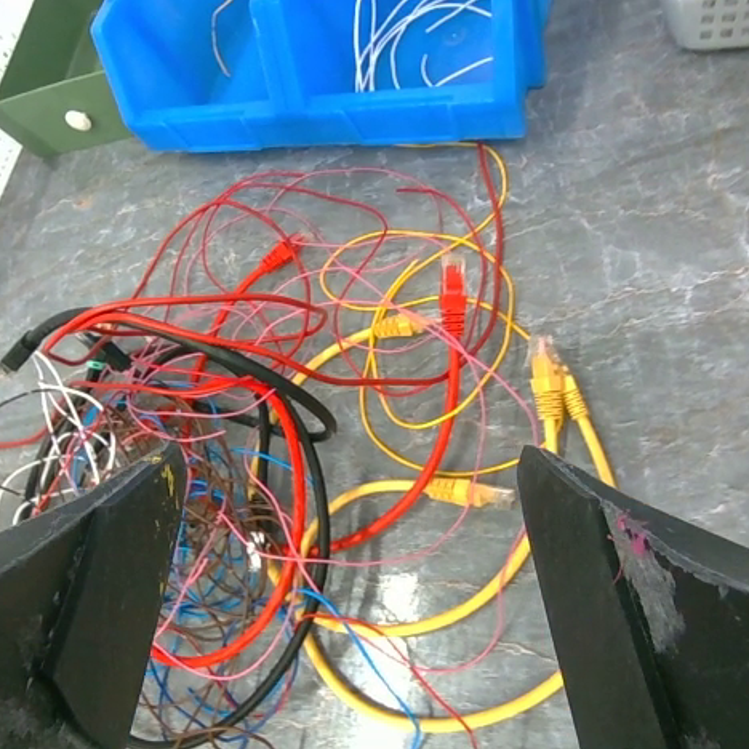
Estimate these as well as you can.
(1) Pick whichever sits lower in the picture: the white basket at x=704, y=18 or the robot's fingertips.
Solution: the robot's fingertips
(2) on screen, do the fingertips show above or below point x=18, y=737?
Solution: above
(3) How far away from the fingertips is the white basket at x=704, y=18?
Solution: 35 centimetres
